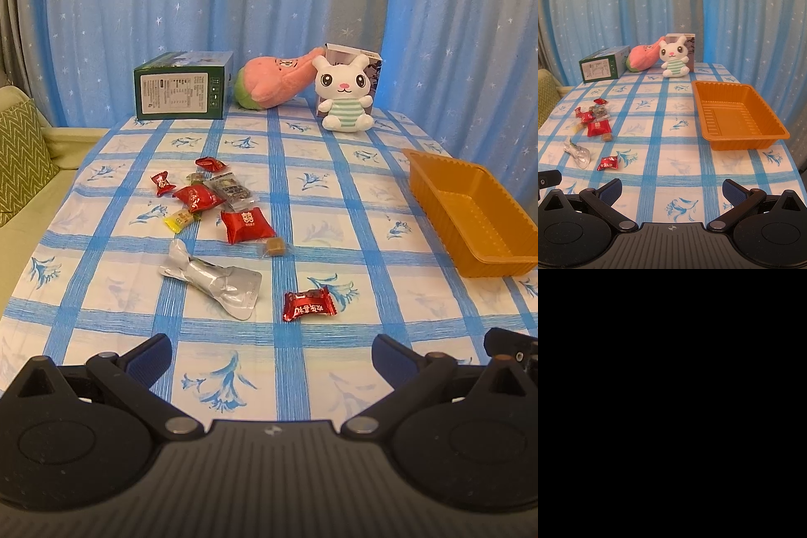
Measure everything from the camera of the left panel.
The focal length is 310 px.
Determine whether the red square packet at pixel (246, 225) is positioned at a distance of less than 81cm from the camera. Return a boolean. true
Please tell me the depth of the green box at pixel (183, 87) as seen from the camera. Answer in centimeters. I'd say 56.4cm.
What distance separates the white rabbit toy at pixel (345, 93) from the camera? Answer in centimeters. Roughly 57.2cm from the viewpoint.
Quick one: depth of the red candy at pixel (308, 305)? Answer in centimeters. About 30.9cm.
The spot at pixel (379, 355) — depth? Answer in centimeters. Its depth is about 12.1cm.
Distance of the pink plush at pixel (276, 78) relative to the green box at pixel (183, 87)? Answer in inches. approx 8.4in
